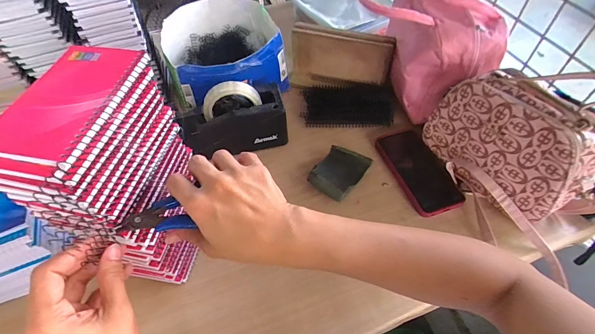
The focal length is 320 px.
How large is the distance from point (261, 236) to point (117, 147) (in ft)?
0.472

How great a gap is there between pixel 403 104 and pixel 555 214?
301 millimetres

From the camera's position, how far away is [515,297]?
262 mm

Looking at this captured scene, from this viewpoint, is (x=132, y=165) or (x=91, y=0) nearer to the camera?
(x=132, y=165)

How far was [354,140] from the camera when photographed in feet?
1.936

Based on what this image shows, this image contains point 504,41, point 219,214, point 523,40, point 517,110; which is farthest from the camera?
point 523,40

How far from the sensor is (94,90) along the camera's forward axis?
267 mm

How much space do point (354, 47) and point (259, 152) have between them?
264mm

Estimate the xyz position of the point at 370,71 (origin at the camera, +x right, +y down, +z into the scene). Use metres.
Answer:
(0.145, -0.190, 0.630)

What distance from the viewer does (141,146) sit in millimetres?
299

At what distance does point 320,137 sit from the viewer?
1.956 ft

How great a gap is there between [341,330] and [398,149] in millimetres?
401

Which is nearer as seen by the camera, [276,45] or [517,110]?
[517,110]

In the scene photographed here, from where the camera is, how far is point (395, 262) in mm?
276

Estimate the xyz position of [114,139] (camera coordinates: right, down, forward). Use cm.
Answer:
(-15.2, -2.3, 26.4)

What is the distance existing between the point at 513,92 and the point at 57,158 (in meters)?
0.508

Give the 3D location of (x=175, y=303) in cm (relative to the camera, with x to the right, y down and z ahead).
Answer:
(-16.5, 18.5, 42.8)

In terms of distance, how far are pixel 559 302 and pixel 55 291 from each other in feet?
1.271

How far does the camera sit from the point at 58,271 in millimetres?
238

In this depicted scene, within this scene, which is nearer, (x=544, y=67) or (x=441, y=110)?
(x=441, y=110)

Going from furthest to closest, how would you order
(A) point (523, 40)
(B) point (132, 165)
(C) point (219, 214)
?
(A) point (523, 40) → (B) point (132, 165) → (C) point (219, 214)

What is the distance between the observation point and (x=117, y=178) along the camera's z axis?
0.902 feet

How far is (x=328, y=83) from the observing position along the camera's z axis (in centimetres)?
69.6
